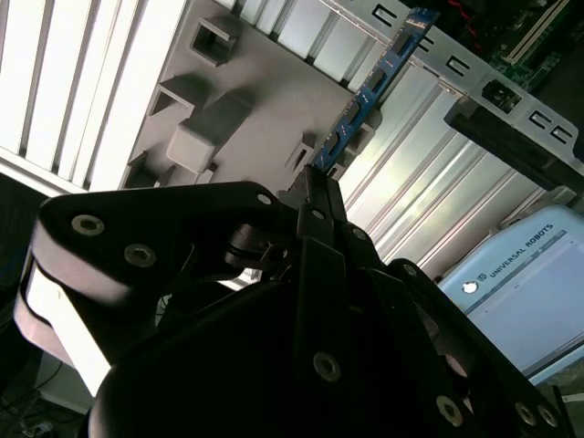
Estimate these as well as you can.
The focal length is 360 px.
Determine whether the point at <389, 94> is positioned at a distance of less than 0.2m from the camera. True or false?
False
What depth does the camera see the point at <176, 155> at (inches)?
10
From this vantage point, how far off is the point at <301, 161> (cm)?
37
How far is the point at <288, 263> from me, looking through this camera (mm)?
102
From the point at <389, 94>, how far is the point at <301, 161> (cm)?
11
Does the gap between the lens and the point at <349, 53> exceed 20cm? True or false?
True
